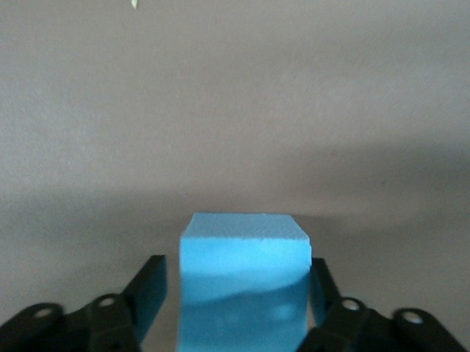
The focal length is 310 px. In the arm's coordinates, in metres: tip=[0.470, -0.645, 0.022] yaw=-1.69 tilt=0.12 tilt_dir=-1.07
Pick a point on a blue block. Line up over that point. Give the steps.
Blue block: at (243, 281)
Where the gripper would land: (237, 281)
Error right in the image ≈ 0.002 m
Error up in the image ≈ 0.010 m
Image right, in the arm's axes = (cos(yaw), sin(yaw)) = (cos(-1.69), sin(-1.69)) = (-0.119, -0.993)
Image up, in the arm's axes = (-sin(yaw), cos(yaw)) = (0.993, -0.119)
Move = error right × image right + error up × image up = 0.002 × (-0.119, -0.993) + 0.010 × (0.993, -0.119) = (0.010, -0.003) m
Goal = tip + move = (0.470, -0.645) + (0.010, -0.003) = (0.480, -0.648) m
Distance to move = √(0.010² + (-0.003)²) = 0.010 m
Lined up to begin with (within 0.02 m)? 0.010 < 0.02, so yes
